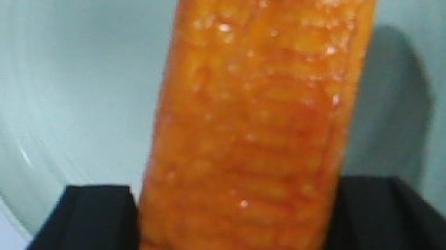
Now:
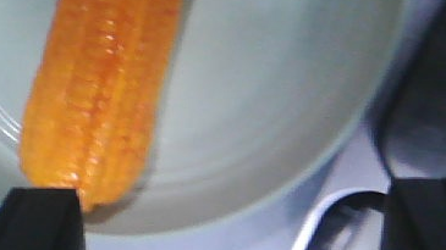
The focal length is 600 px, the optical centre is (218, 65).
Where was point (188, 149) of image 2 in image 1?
hidden
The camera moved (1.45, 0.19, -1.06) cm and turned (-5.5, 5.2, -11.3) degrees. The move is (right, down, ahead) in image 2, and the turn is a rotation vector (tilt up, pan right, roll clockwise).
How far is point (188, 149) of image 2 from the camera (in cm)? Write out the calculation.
Same point in image 1: hidden, so can't triangulate
Estimated depth ≈ 22.6 cm
